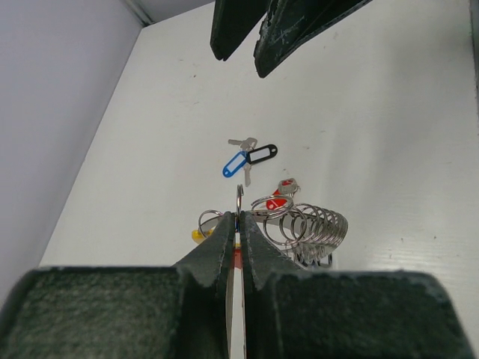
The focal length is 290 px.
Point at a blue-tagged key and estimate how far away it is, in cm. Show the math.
Position in the image: (235, 164)
Edges: (223, 175), (246, 153)
Size in the image = sqrt((246 - 223)^2 + (175 - 153)^2) = 32 px
True size ≈ 4.8 cm
Depth = focal length * true size / size in the image = 290 * 4.8 / 32 = 43.5 cm
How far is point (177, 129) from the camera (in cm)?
54.2
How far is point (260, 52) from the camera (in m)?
0.141
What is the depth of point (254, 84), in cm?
49.5
